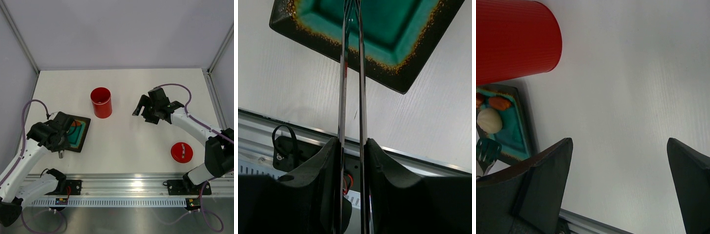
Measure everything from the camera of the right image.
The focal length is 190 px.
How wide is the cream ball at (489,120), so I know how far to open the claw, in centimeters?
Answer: 4.9
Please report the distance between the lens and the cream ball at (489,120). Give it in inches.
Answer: 16.5
